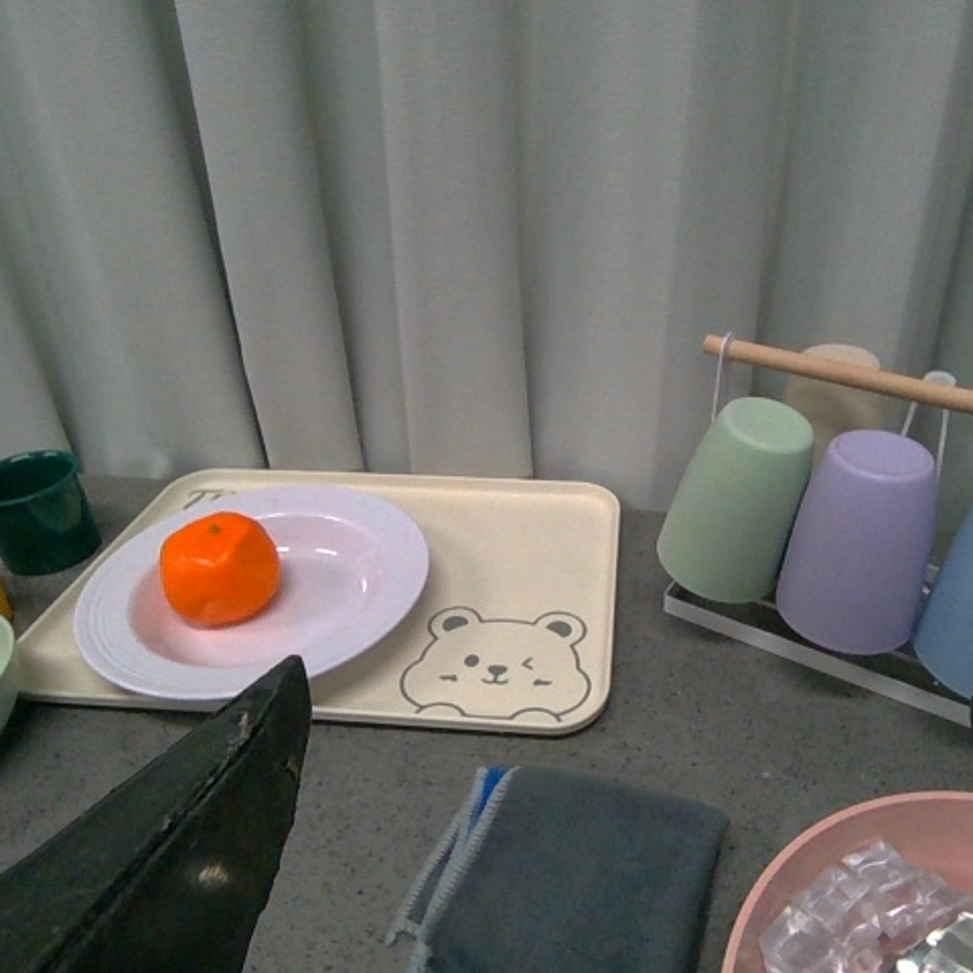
How far must you still advance to be level with the pink dish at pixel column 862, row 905? Use a full sentence.
The approach depth from the fingertips to the pink dish is about 0.103 meters.
Compute the x-y correction (gripper frame, no approach) needed to point the gripper at the pink dish. Use a full sentence.
The alignment correction needed for the pink dish in the gripper's frame is 0.103 meters right and 0.206 meters down.
